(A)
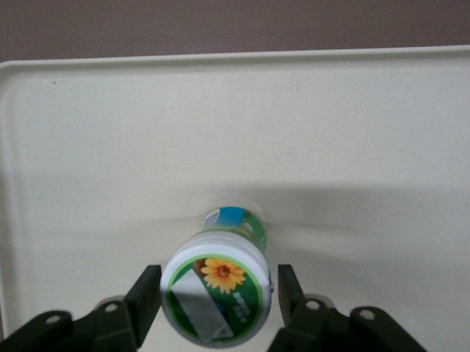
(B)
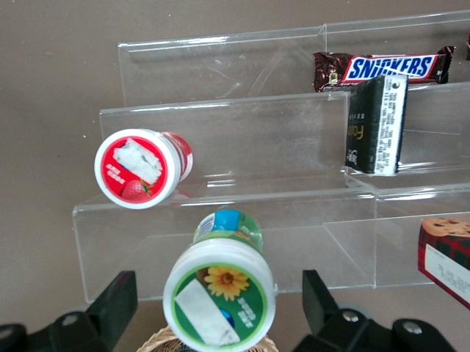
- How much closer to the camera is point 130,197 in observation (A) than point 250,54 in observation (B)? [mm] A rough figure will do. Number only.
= 120
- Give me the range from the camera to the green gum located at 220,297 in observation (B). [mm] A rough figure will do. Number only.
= 131
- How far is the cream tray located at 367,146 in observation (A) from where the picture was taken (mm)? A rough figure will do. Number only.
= 200
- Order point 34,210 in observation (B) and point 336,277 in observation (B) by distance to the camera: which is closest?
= point 336,277 in observation (B)
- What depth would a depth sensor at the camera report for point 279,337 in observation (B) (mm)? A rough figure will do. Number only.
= 388
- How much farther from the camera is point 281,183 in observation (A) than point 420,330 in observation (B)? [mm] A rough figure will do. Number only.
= 122
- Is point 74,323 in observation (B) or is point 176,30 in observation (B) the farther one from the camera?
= point 176,30 in observation (B)
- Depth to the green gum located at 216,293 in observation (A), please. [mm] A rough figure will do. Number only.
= 130
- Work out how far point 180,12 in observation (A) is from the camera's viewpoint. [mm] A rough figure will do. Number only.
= 200
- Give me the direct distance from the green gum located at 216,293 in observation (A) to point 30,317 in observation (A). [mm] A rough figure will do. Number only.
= 206
